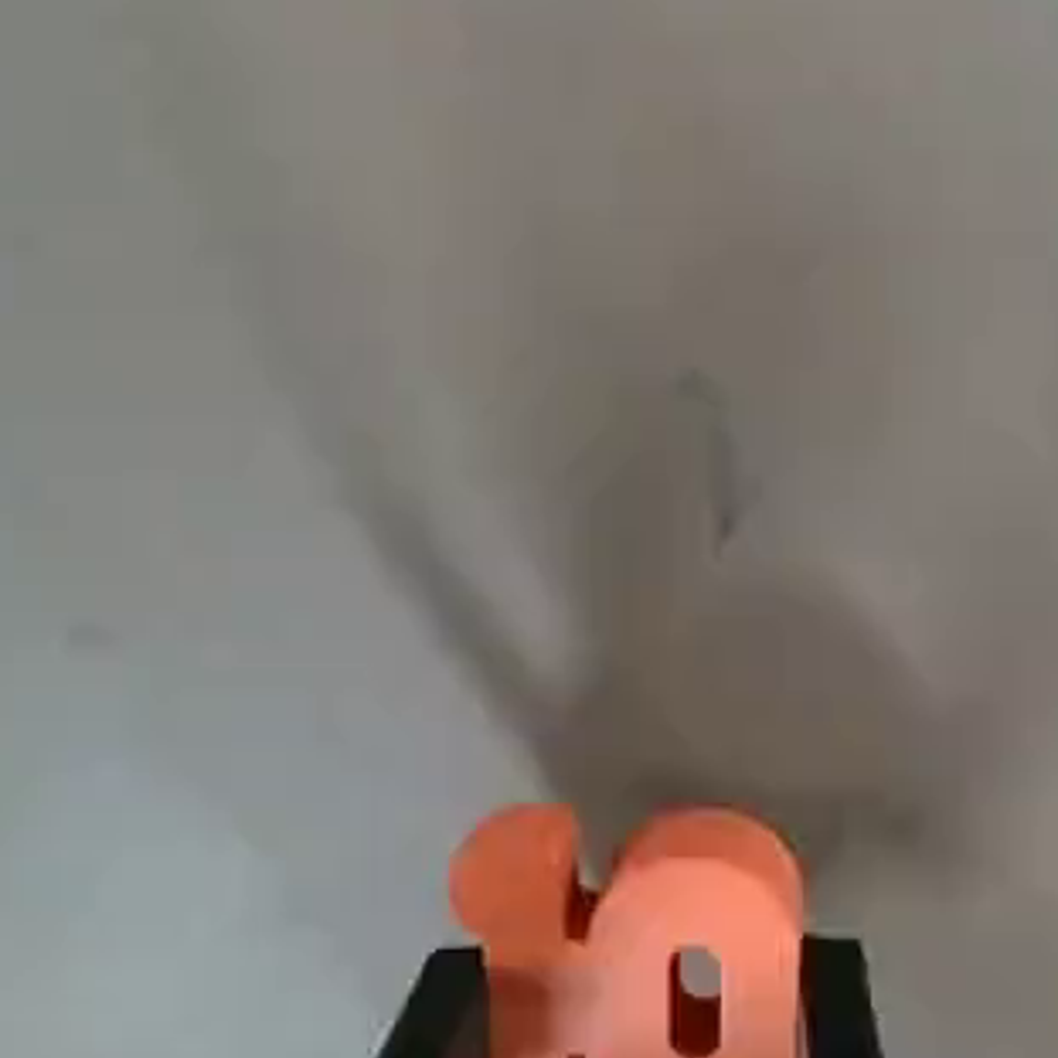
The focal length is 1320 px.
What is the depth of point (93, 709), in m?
0.177
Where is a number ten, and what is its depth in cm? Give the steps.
Location: (580, 964)
Opposite edges: (486, 968), (796, 974)
Apparent span = sqrt((796 - 486)^2 + (974 - 968)^2) = 310 px
Actual span ≈ 3.4 cm
Depth = focal length * actual span / apparent span = 1320 * 3.4 / 310 = 14.5 cm
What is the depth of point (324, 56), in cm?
15.0
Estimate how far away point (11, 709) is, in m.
0.178
